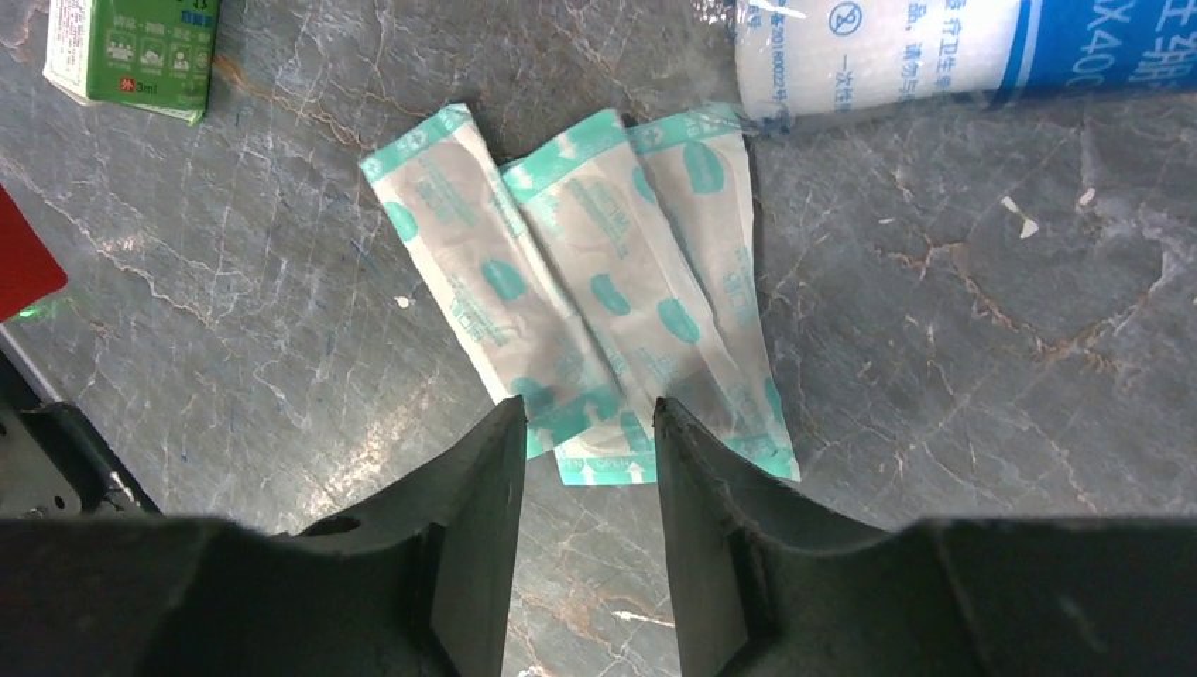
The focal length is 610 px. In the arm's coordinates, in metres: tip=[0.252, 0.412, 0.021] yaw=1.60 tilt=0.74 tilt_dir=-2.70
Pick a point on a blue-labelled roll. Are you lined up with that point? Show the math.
Blue-labelled roll: at (918, 51)
Going straight down, the gripper lands at: (594, 404)
Gap right in the image ≈ 0.062 m
Gap up in the image ≈ 0.072 m
Image right, in the arm's axes = (cos(yaw), sin(yaw)) = (cos(1.60), sin(1.60)) = (-0.029, 1.000)
Image up, in the arm's axes = (-sin(yaw), cos(yaw)) = (-1.000, -0.029)
Move = gap right · image right + gap up · image up = 0.062 · (-0.029, 1.000) + 0.072 · (-1.000, -0.029) = (-0.074, 0.060) m
Target = tip + move = (0.252, 0.412) + (-0.074, 0.060) = (0.178, 0.472) m
Distance to move = √((-0.074)² + 0.060²) = 0.095 m
Lined up (within 0.02 m)? 0.095 ≥ 0.02, so no
